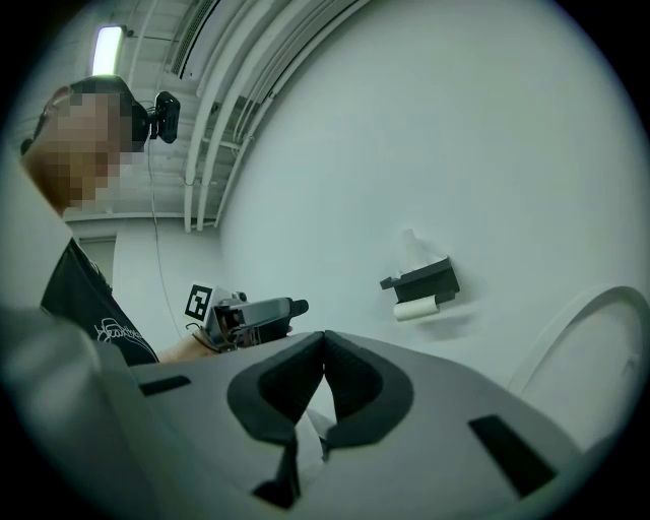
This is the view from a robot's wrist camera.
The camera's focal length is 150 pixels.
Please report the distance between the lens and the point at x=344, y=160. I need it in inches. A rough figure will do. The depth is 21 inches.
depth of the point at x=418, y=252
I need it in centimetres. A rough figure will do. The camera is 38 centimetres from the point at x=418, y=252.
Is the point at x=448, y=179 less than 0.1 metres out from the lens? no
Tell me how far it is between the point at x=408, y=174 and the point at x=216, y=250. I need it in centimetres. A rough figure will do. That's roughly 250 centimetres.
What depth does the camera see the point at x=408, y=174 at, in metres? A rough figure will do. The point at x=408, y=174 sits about 0.38 metres away.
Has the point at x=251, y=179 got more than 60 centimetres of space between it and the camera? yes
